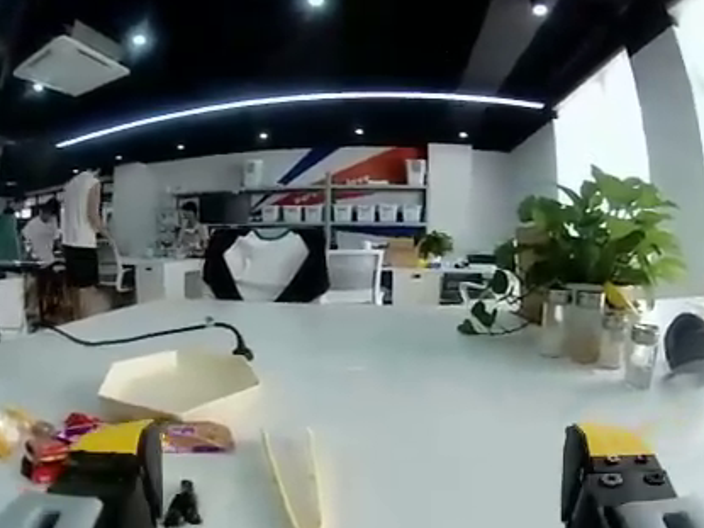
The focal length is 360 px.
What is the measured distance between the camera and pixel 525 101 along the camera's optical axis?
130.29 inches

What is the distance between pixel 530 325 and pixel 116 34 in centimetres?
373.5

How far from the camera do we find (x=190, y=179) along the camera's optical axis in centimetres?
523.8

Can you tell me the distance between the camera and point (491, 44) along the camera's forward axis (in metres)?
2.560

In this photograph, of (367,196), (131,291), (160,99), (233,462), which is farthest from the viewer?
(367,196)

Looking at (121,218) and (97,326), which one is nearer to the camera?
(97,326)

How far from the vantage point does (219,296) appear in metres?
1.218

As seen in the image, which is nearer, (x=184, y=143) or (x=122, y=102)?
(x=122, y=102)

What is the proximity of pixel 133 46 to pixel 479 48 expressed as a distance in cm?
326.4

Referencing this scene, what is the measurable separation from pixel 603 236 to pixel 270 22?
124.57 inches

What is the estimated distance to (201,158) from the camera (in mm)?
5264

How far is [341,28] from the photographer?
8.939 feet

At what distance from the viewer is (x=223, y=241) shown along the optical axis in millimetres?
1291

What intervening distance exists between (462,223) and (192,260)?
3.566 meters

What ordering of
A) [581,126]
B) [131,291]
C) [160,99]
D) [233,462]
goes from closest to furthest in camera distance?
[233,462]
[581,126]
[131,291]
[160,99]

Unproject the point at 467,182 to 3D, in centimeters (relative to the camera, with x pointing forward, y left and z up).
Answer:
(491.0, -166.8, 118.8)

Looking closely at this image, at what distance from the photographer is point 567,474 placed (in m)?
0.080

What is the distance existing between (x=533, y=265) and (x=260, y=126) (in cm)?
509.8

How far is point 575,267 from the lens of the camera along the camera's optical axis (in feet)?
1.822

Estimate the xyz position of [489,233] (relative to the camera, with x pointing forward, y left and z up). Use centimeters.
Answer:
(482.8, -195.6, 44.0)

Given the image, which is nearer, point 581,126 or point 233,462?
point 233,462

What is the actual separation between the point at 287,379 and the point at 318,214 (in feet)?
15.691

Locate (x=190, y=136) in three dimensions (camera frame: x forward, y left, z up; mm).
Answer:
(4997, 2556, 2012)
